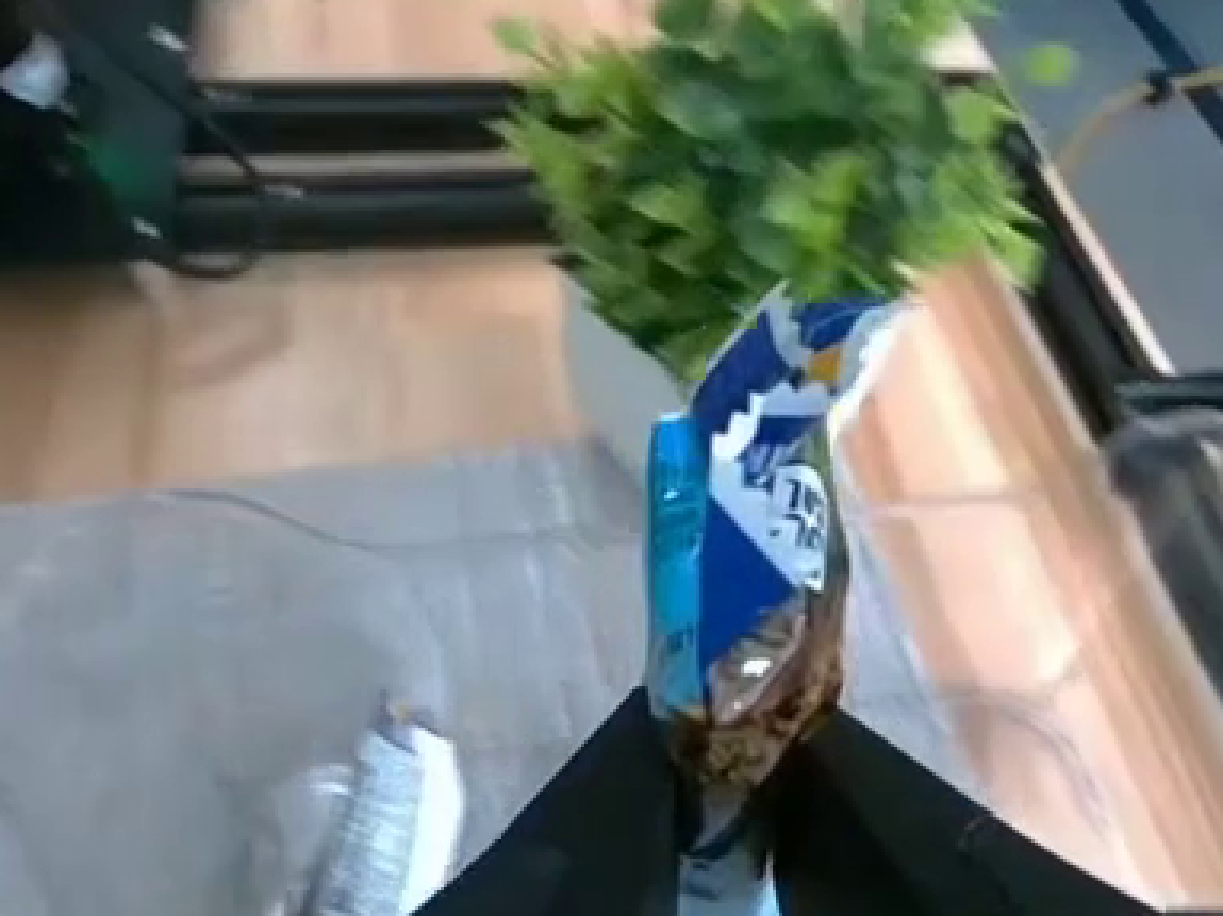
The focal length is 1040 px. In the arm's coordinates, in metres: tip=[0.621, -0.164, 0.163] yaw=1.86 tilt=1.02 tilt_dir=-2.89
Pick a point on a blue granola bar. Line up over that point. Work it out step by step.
Blue granola bar: pixel (748, 563)
Spot straight below the gripper: (715, 725)
Gap right in the picture ≈ -0.002 m
Gap up in the picture ≈ -0.002 m
Picture right, in the arm's axes = (cos(yaw), sin(yaw)) = (cos(1.86), sin(1.86)) = (-0.285, 0.958)
Picture up, in the arm's axes = (-sin(yaw), cos(yaw)) = (-0.958, -0.285)
Move = gap right · picture right + gap up · picture up = -0.002 · (-0.285, 0.958) + (-0.002) · (-0.958, -0.285) = (0.002, -0.001) m
Target = tip + move = (0.621, -0.164) + (0.002, -0.001) = (0.623, -0.165) m
Length of the move = √(0.002² + (-0.001)²) = 0.002 m
Lined up before the move (within 0.02 m)? 0.002 < 0.02, so yes
